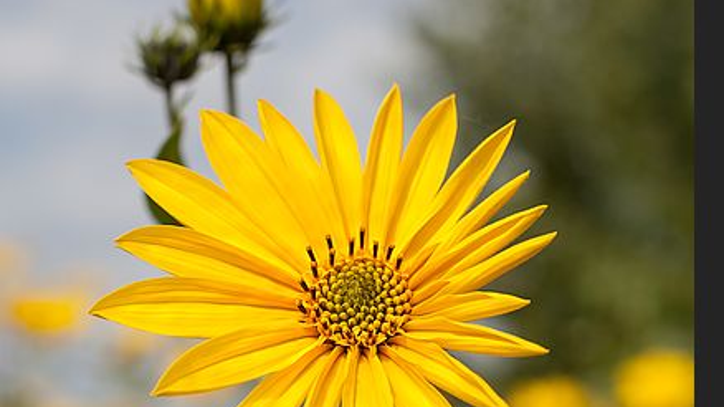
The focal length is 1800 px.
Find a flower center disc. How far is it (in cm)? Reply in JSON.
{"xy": [359, 303], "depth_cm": 31.1}
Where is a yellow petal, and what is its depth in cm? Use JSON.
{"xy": [192, 308], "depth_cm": 30.5}
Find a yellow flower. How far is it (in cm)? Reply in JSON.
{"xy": [333, 280], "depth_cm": 32.3}
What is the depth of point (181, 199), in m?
0.308
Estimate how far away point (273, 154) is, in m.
0.311
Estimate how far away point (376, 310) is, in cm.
31.6
